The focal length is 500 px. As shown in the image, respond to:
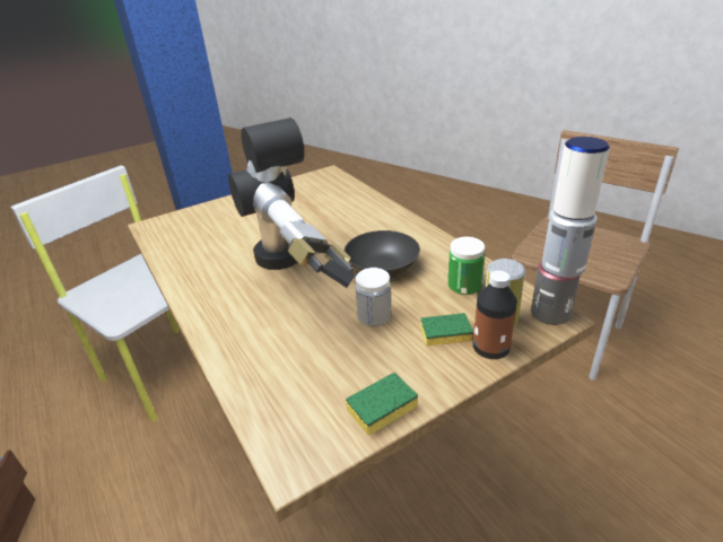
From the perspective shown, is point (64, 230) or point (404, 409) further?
point (64, 230)

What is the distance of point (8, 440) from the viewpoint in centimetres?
195.1

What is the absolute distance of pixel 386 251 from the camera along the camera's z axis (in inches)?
46.47

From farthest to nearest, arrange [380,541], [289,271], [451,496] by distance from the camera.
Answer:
[451,496], [380,541], [289,271]

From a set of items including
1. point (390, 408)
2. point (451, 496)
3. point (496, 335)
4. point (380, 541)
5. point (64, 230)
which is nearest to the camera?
point (390, 408)

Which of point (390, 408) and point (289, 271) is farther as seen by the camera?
point (289, 271)

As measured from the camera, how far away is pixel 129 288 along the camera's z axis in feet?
6.426

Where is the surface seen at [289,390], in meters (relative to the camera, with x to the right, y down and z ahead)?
(-0.122, 0.202, 0.848)

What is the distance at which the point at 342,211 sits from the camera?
54.34 inches

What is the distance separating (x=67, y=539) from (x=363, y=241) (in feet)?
4.598

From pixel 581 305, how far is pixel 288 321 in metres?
1.880

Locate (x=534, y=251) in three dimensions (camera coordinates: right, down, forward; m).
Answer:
(0.698, -0.080, 2.015)

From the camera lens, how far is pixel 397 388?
2.623 ft

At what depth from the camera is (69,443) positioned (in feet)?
6.316

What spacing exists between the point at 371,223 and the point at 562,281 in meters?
0.563

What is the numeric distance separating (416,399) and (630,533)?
1.200 m

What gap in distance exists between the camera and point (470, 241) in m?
1.018

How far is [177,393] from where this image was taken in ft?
6.911

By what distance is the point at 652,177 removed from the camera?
190.3 centimetres

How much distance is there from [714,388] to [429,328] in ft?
5.495

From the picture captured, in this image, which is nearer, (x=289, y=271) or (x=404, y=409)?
(x=404, y=409)

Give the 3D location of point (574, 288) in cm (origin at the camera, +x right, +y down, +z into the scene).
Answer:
(38.3, 3.2, 90.1)

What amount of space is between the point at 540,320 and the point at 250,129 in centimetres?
64.8
